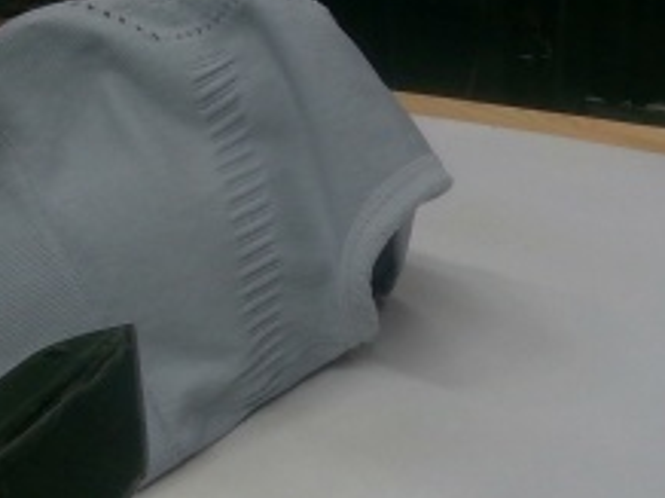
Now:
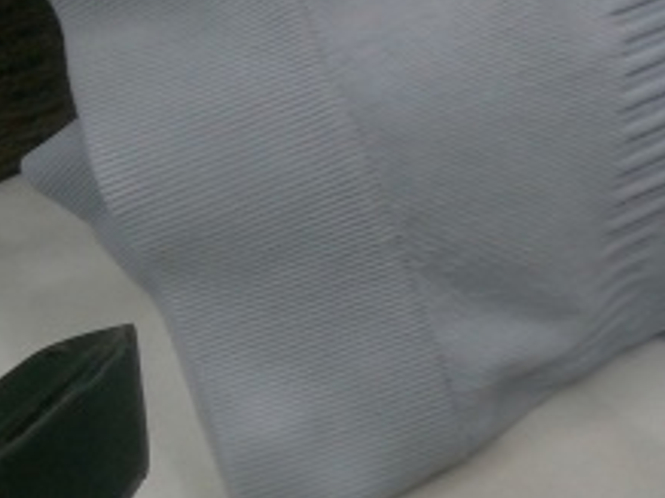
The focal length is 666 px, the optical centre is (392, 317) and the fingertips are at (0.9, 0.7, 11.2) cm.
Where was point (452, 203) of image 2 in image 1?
[135, 291]
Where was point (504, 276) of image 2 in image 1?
[180, 332]
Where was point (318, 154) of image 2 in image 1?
[44, 271]
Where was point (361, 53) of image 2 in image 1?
[66, 208]
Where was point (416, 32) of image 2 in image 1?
[99, 192]
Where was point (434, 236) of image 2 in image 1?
[127, 313]
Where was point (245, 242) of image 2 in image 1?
[2, 333]
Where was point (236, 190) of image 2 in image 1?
out of view
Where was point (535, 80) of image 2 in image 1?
[172, 211]
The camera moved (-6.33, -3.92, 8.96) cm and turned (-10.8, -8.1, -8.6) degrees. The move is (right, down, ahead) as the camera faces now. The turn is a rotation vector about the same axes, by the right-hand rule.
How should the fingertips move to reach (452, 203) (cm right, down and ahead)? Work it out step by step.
Match in image 1: (135, 291)
Lens distortion: small
Without the rotation = (135, 291) rotated by (10.8, 8.1, 8.6) degrees = (248, 136)
Disparity in x = 248 - 452 = -204 px
Pixels from centre = 248 - 392 = -144 px
Depth = (focal length * move right - pixels from centre * move ahead) / disparity = (666 * (-6.33) - (-144) * 8.96) / (-204) = (-4215.78 - (-1290.24)) / (-204) = -2925.54 / (-204) = 14.3 cm
Right of the camera = (x - centre x) * depth / focal length = (452 - 392) * 14.3 / 666 = 1.3 cm
Down from the camera = (y - centre y) * depth / focal length = (203 - 317) * 14.3 / 666 = -2.4 cm
Offset = (right, down, depth) - fingertips = (1.3, -2.4, 14.3) - (0.9, 0.7, 11.2) = (0.4, -3.1, 3.1) cm
Between the fingers? no
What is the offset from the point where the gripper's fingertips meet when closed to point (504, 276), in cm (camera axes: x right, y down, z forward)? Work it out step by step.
Match in image 1: (180, 332)
Lens distortion: small
Without the rotation = (180, 332) rotated by (10.8, 8.1, 8.6) degrees = (287, 183)
Disparity in x = 287 - 504 = -217 px
Pixels from centre = 287 - 392 = -105 px
Depth = (focal length * move right - pixels from centre * move ahead) / disparity = (666 * (-6.33) - (-105) * 8.96) / (-217) = (-4215.78 - (-940.8)) / (-217) = -3274.98 / (-217) = 15.1 cm
Right of the camera = (x - centre x) * depth / focal length = (504 - 392) * 15.1 / 666 = 2.5 cm
Down from the camera = (y - centre y) * depth / focal length = (276 - 317) * 15.1 / 666 = -0.9 cm
Offset = (right, down, depth) - fingertips = (2.5, -0.9, 15.1) - (0.9, 0.7, 11.2) = (1.6, -1.6, 3.9) cm
Between the fingers? no
